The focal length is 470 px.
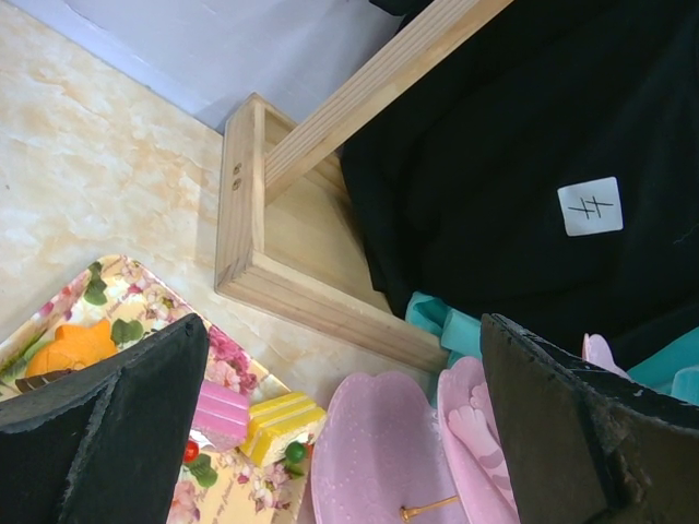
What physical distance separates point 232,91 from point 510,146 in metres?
0.31

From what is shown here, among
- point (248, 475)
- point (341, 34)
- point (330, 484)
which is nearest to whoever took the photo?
point (248, 475)

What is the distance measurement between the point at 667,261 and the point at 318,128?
331 mm

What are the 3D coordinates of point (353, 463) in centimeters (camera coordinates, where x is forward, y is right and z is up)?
(40.8, 0.3, -17.5)

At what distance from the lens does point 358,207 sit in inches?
23.25

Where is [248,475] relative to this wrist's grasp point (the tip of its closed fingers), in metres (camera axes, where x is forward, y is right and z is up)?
(0.177, -0.068, -0.130)

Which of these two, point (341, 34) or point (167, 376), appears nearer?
point (167, 376)

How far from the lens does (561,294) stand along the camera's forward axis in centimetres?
47.8

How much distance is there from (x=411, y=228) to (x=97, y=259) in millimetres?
378

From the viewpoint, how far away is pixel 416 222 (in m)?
0.59

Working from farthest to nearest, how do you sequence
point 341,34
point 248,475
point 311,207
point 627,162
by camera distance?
point 311,207, point 341,34, point 627,162, point 248,475

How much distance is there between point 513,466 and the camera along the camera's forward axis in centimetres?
11.9

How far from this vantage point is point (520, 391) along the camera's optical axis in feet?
0.38

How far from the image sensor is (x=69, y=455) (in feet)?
0.24

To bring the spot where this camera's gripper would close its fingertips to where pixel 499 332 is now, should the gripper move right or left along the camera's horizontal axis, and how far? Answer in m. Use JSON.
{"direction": "right", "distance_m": 0.044}

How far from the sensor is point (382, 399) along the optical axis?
0.47 metres

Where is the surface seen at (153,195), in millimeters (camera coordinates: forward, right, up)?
(398, -167, 56)

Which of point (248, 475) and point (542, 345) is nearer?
point (542, 345)

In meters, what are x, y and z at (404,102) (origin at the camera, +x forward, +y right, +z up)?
(0.535, 0.062, 0.181)

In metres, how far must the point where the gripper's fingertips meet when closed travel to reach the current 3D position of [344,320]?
0.31

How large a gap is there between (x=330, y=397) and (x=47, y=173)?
29.4cm

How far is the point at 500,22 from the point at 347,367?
367 mm

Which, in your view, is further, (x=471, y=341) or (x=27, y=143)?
(x=471, y=341)

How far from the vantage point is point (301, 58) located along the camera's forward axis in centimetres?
51.0

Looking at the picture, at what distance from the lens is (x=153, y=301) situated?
34.0cm

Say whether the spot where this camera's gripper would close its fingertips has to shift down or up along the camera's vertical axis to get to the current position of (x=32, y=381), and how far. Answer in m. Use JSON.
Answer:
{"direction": "down", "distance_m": 0.041}

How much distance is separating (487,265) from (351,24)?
0.968 ft
